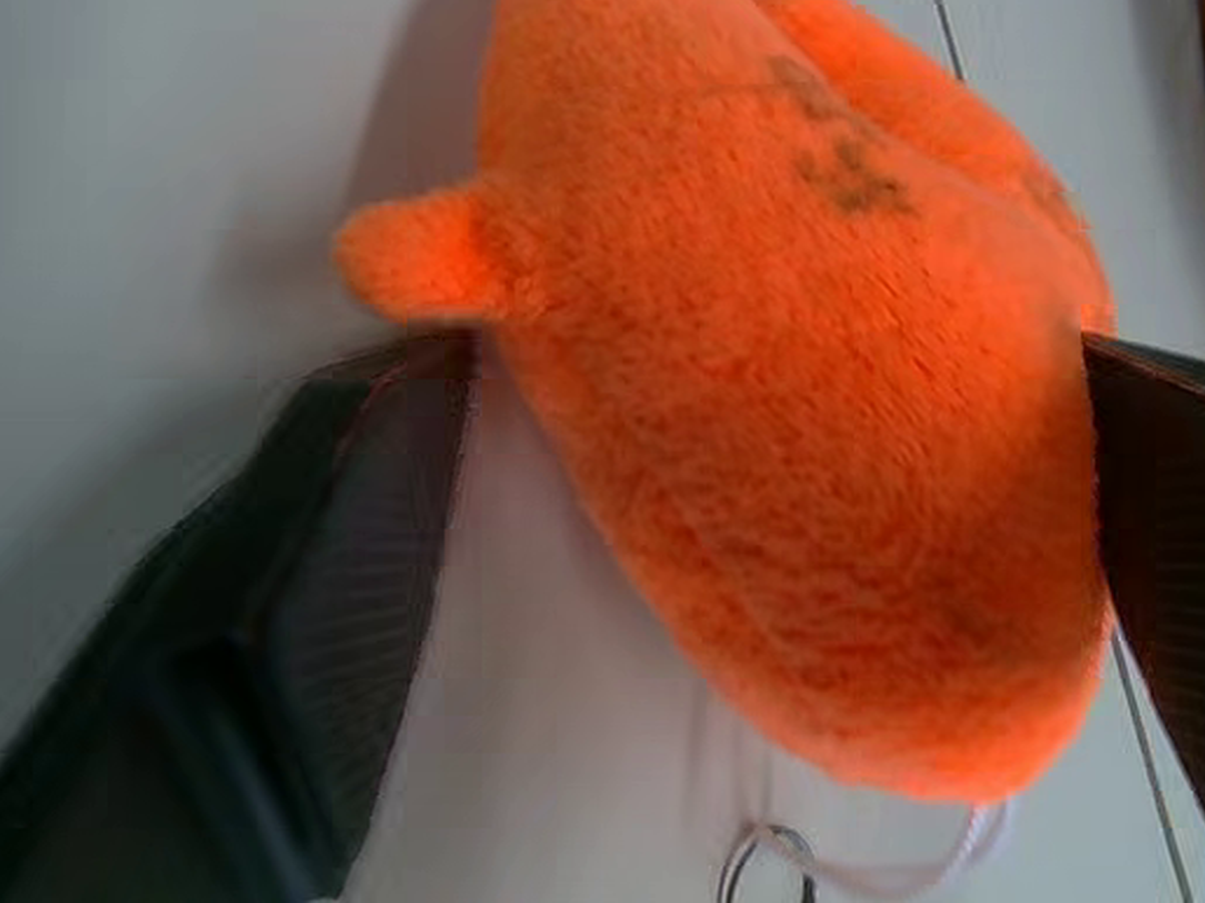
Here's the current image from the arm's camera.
What's the actual width across the orange plush toy seen at (787, 288)? Measure in cm. Return JSON.
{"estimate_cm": 8.8}
How far is the orange plush toy seen at (787, 288) from me, looking through this camera? Measure in cm. Return JSON.
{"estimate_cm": 8.3}
